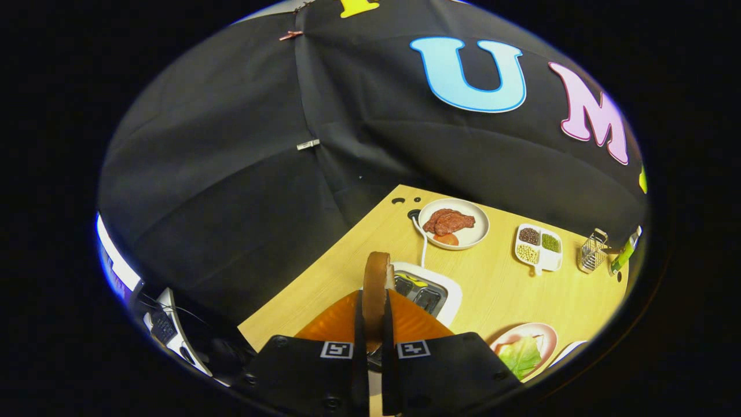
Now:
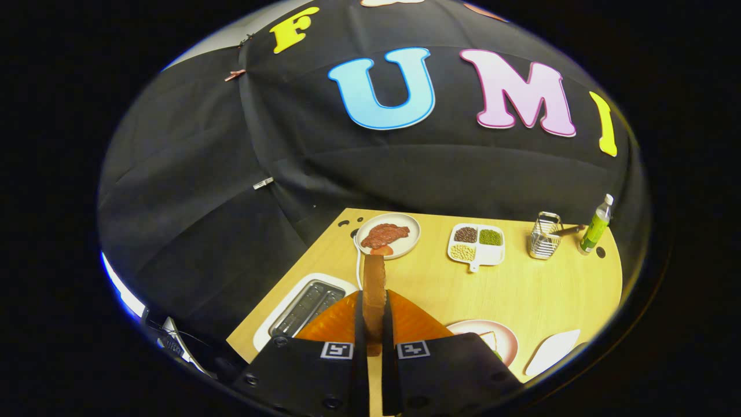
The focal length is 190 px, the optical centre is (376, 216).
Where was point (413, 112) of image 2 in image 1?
[502, 100]
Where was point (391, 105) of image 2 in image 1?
[480, 87]
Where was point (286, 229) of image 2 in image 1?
[324, 197]
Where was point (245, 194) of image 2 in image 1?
[286, 154]
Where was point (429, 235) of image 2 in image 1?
[495, 230]
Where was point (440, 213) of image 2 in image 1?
[503, 209]
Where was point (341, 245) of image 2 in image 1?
[397, 226]
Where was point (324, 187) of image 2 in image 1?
[378, 158]
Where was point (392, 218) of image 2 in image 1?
[456, 204]
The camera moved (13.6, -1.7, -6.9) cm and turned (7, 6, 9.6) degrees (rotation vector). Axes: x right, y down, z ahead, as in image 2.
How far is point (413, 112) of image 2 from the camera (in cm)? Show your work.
Match in image 1: (502, 100)
Lens distortion: too large to triangulate
Depth by eye ≈ 48.5 cm
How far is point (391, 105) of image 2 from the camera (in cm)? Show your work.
Match in image 1: (480, 87)
Lens distortion: too large to triangulate
Depth by eye ≈ 49.1 cm
